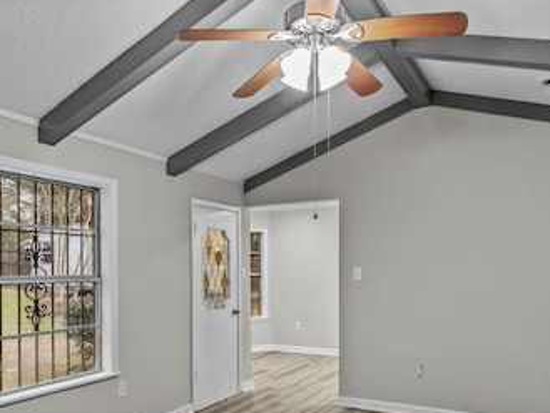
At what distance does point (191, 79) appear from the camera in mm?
3621

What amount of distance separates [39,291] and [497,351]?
3.76m

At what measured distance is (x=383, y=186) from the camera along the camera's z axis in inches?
207

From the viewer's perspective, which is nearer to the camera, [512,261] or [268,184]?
[512,261]

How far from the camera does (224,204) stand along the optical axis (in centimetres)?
555

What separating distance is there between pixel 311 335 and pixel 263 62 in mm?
5274

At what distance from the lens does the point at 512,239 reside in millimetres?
4717

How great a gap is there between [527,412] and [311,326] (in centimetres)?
384

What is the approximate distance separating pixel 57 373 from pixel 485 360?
3542 mm

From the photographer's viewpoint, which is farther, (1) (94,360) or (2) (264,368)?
(2) (264,368)

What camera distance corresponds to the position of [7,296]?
332cm

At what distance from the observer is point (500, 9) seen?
9.85 ft

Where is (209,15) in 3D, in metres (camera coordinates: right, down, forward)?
(-0.35, -0.99, 2.90)

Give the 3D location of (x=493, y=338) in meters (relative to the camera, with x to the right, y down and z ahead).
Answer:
(1.86, 1.15, 4.70)

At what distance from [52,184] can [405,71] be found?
8.77 feet

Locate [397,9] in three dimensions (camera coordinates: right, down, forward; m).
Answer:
(0.68, -1.11, 3.26)

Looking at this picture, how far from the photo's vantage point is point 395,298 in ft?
16.7

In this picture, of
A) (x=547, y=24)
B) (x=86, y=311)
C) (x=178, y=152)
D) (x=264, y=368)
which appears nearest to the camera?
(x=547, y=24)

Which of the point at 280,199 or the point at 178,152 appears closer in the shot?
the point at 178,152

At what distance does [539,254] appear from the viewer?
461 centimetres

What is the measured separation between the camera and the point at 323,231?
813 cm

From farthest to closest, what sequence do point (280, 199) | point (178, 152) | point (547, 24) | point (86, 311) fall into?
point (280, 199)
point (178, 152)
point (86, 311)
point (547, 24)

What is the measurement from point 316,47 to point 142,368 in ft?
9.73
